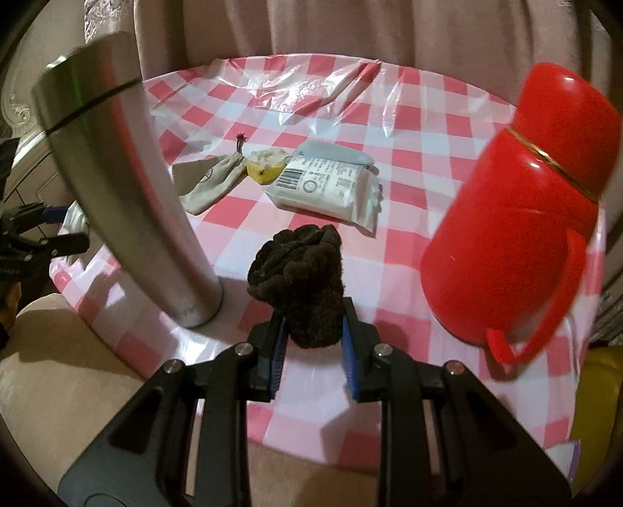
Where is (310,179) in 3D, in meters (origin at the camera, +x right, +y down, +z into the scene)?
(-0.004, -0.071, 0.262)

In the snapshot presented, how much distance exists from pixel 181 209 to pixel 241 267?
0.105 metres

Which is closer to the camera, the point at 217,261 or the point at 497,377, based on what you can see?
the point at 497,377

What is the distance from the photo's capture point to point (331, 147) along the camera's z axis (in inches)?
13.95

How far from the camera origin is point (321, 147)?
351 millimetres

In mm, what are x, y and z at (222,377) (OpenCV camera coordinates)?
(-28, 41, 62)

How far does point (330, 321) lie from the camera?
0.100 meters

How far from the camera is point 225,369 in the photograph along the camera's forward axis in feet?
0.216

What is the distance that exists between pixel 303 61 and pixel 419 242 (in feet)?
1.513

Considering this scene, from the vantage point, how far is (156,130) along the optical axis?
0.347 m

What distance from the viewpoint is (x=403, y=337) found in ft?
0.604

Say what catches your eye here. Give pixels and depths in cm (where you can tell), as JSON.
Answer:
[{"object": "red thermos jug", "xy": [522, 218]}, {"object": "steel tumbler", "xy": [129, 187], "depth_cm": 9.0}]

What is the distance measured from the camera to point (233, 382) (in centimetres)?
6.1

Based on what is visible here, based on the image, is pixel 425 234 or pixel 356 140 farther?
pixel 356 140

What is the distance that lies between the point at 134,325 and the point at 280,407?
16.2 cm

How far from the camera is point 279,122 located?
45.7cm

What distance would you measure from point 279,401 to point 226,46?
0.701m

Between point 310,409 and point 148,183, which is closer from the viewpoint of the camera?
point 148,183
